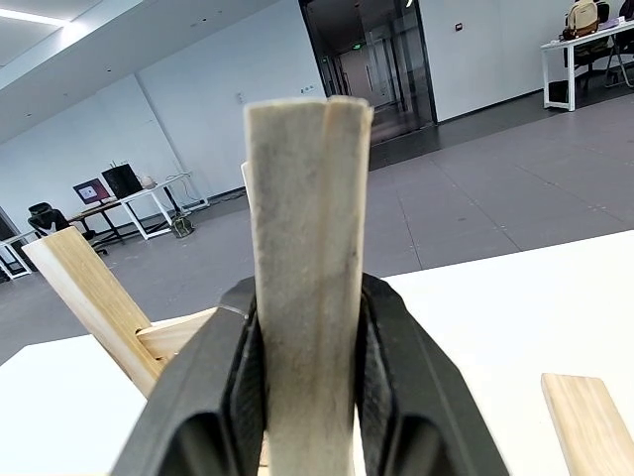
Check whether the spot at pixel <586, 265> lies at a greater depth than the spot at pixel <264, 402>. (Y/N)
Y

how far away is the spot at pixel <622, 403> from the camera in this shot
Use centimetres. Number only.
20.7

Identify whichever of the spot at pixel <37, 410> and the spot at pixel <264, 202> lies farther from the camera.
spot at pixel <37, 410>

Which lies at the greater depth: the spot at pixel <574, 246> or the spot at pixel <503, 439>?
spot at pixel <574, 246>

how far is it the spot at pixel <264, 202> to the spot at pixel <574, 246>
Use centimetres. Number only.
44.4

